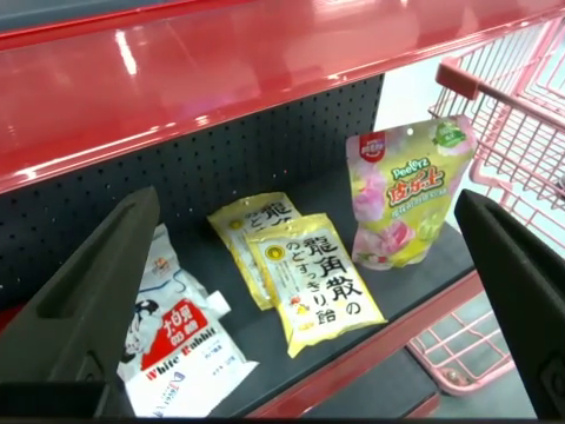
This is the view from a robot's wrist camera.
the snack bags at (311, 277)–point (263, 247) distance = 3 inches.
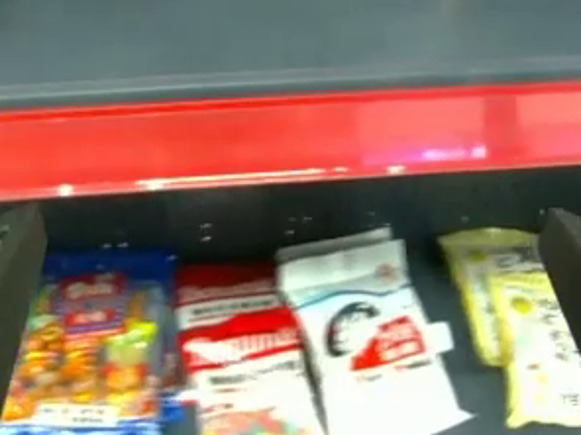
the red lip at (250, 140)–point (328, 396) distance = 15 inches.
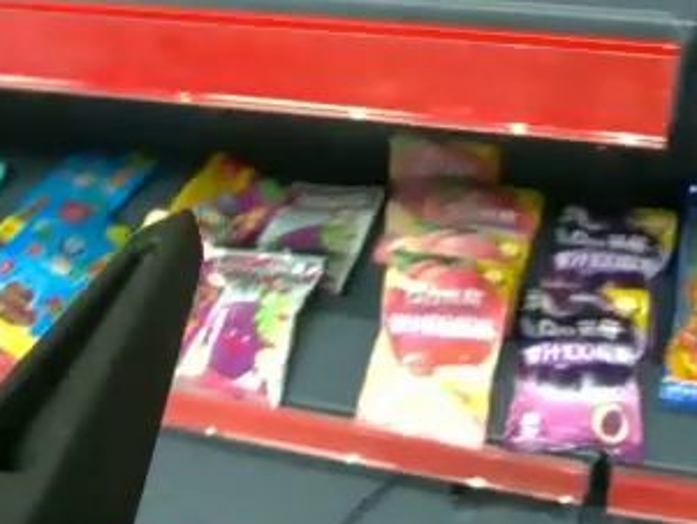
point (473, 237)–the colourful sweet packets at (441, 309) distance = 3 inches.
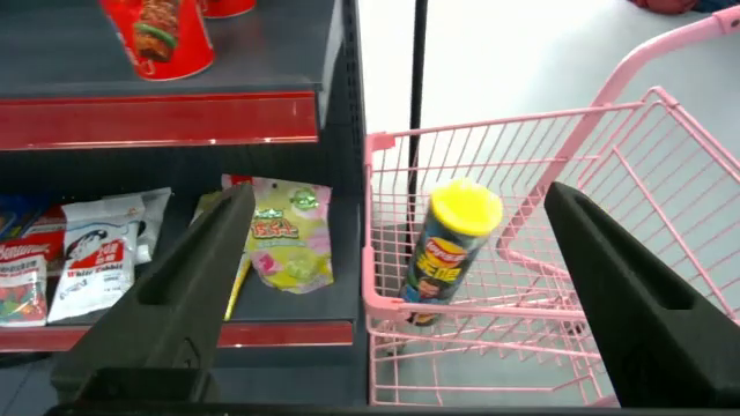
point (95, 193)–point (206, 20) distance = 24 inches.
